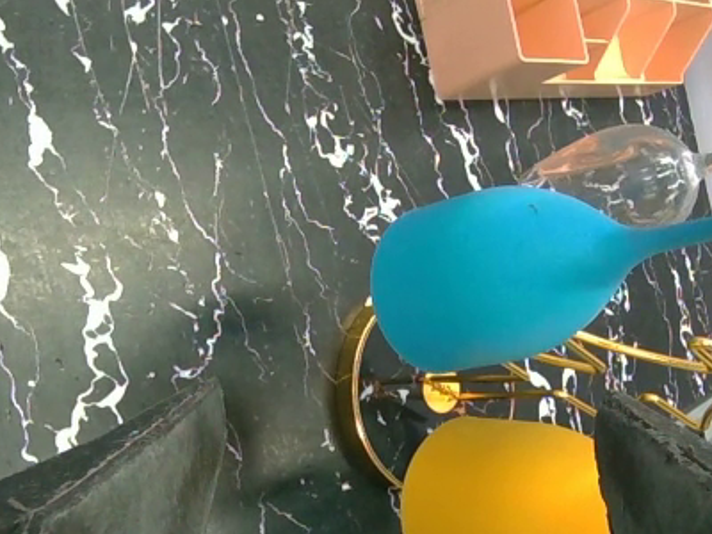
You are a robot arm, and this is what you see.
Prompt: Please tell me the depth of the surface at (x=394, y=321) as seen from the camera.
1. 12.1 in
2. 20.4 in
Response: 1

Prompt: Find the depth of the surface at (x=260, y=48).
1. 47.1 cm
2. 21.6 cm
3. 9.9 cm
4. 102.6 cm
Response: 1

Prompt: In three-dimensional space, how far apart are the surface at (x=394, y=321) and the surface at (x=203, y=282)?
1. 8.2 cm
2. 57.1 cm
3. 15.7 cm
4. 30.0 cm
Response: 3

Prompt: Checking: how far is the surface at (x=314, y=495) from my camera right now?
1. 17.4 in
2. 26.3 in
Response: 1

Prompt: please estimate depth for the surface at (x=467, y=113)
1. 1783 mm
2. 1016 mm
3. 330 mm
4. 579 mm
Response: 4

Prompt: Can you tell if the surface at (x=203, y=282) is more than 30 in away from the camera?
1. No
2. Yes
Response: 1

